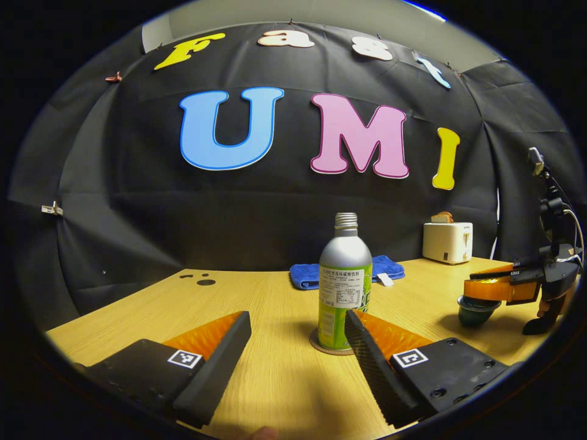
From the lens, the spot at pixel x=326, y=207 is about 58.4cm away.
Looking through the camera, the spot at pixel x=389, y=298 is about 35.8cm away.
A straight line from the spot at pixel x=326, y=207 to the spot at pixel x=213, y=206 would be 33.6cm long.
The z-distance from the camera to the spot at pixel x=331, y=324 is 19.4cm.
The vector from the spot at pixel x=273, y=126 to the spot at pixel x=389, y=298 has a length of 59.3cm.
